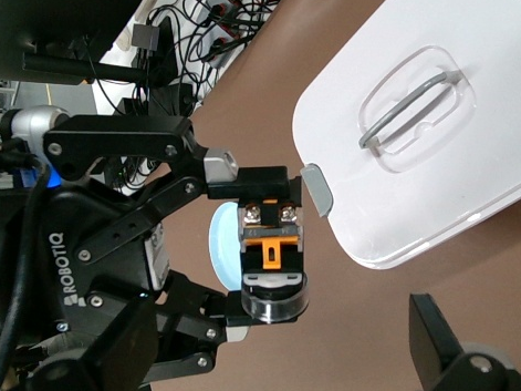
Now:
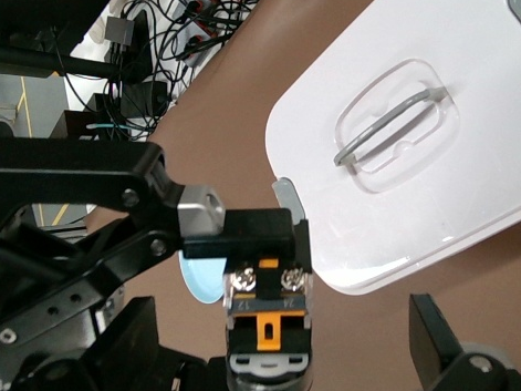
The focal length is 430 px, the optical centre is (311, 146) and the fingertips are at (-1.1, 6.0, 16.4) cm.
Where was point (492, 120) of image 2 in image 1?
[506, 98]
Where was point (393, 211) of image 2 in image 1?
[414, 188]
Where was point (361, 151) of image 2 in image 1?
[383, 133]
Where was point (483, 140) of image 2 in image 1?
[498, 117]
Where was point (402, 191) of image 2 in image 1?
[422, 169]
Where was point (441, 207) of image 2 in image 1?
[458, 183]
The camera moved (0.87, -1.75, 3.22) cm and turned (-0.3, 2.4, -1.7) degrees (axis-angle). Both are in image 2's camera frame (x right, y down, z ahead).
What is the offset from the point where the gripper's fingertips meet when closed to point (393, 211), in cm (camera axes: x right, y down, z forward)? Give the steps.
Match in image 1: (414, 188)
Lens distortion: small
Without the rotation = (414, 188) rotated by (0.3, -2.4, 1.7) degrees = (394, 188)
Parallax in y = 188 − 211 = -23 px
Pixels from centre = 188 − 146 = 42 px
Depth = (focal length × move down − pixels from centre × move ahead) ÷ parallax = (430 × (-1.75) − 42 × 3.22) ÷ (-23) = (-752.5 − 135.24) ÷ (-23) = -887.74 ÷ (-23) = 38.6 cm
Right of the camera = (x − centre x) × depth ÷ focal length = (393 − 311) × 38.6 ÷ 430 = 7.4 cm
Down from the camera = (y − centre y) × depth ÷ focal length = (211 − 146) × 38.6 ÷ 430 = 5.8 cm
From the fingertips = (right, down, depth) − fingertips = (7.4, 5.8, 38.6) − (-1.1, 6.0, 16.4) = (8.5, -0.2, 22.2) cm
Would the fingertips close on that exact spot? no
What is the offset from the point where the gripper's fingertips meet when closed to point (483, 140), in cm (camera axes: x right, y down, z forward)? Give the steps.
Match in image 1: (498, 117)
Lens distortion: small
Without the rotation = (498, 117) rotated by (0.3, -2.4, 1.7) degrees = (478, 120)
Parallax in y = 120 − 140 = -20 px
Pixels from centre = 120 − 146 = -26 px
Depth = (focal length × move down − pixels from centre × move ahead) ÷ parallax = (430 × (-1.75) − (-26) × 3.22) ÷ (-20) = (-752.5 − (-83.72)) ÷ (-20) = -668.78 ÷ (-20) = 33.4 cm
Right of the camera = (x − centre x) × depth ÷ focal length = (483 − 311) × 33.4 ÷ 430 = 13.4 cm
Down from the camera = (y − centre y) × depth ÷ focal length = (140 − 146) × 33.4 ÷ 430 = -0.5 cm
From the fingertips = (right, down, depth) − fingertips = (13.4, -0.5, 33.4) − (-1.1, 6.0, 16.4) = (14.5, -6.5, 17.0) cm
Would the fingertips close on that exact spot? no
